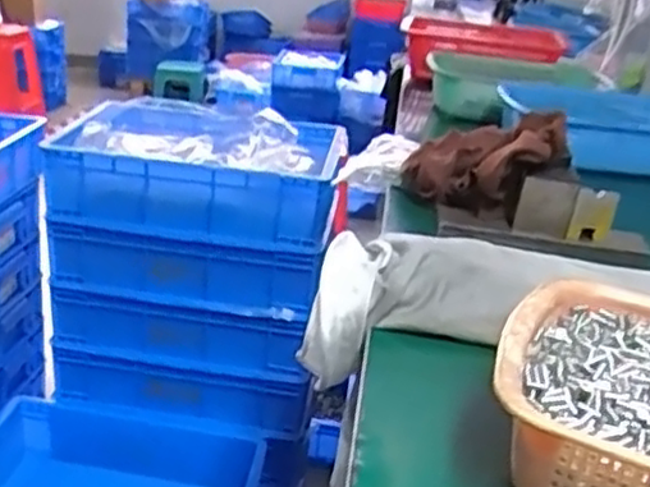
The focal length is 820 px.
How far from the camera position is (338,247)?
2.251ft

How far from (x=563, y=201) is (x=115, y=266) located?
630 mm

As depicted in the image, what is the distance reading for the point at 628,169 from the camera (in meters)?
1.11

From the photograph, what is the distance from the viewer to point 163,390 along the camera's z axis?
1214mm

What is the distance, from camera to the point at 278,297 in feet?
3.76

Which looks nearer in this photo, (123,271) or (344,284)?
(344,284)

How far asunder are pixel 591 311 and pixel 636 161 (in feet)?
1.94

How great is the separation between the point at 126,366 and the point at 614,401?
87.9 centimetres

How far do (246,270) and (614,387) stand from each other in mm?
713

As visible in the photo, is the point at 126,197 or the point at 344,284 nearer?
the point at 344,284

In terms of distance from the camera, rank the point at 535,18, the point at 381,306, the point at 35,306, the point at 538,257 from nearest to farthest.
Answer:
the point at 381,306 → the point at 538,257 → the point at 35,306 → the point at 535,18

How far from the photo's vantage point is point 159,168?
1.09 metres

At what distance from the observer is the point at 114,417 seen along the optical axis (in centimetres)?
123.1

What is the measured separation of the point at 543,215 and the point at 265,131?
19.75 inches

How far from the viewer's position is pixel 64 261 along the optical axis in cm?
116.4

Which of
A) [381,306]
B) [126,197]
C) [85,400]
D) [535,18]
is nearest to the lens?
[381,306]

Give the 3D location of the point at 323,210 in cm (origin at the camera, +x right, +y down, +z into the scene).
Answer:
(-0.4, -4.3, 109.4)

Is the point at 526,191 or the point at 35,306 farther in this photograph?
the point at 35,306

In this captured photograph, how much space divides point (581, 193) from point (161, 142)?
667 mm

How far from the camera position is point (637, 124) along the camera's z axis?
1095mm

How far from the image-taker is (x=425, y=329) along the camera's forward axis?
2.087 feet

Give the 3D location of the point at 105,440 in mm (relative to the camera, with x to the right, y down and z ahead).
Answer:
(-342, 307, 1237)

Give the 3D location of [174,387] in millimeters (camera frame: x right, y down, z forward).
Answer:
(-226, 217, 1208)
